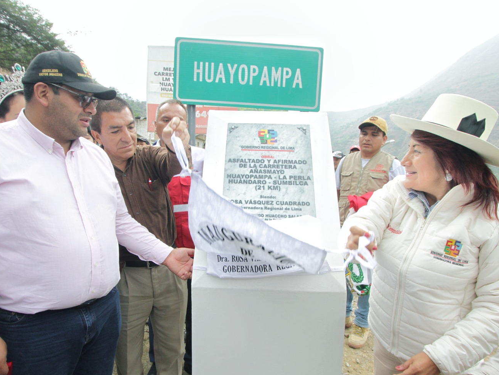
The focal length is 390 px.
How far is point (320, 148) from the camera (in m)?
1.11
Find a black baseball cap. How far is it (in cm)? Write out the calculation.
Position in the image: (65, 73)
Edges: (30, 62), (115, 91)
Apparent size = sqrt((115 - 30)**2 + (91 - 62)**2) = 90 px
True size ~ 28.1 cm
Depth = focal length * true size / apparent size = 390 * 28.1 / 90 = 121.8 cm
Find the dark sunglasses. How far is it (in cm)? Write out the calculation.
Position in the image: (81, 96)
Edges: (48, 83), (96, 105)
Apparent size = sqrt((96 - 48)**2 + (105 - 83)**2) = 53 px
True size ~ 17.3 cm
Depth = focal length * true size / apparent size = 390 * 17.3 / 53 = 127.3 cm
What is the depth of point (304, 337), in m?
1.08
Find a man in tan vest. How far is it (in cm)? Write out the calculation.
Position in the image: (359, 183)
Edges: (354, 346), (370, 117)
Apparent size = sqrt((370 - 354)**2 + (346 - 117)**2) = 230 px
True size ~ 165.1 cm
Depth = focal length * true size / apparent size = 390 * 165.1 / 230 = 280.0 cm
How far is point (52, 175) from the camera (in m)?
1.19
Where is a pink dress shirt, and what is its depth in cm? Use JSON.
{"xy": [28, 225], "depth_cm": 113.0}
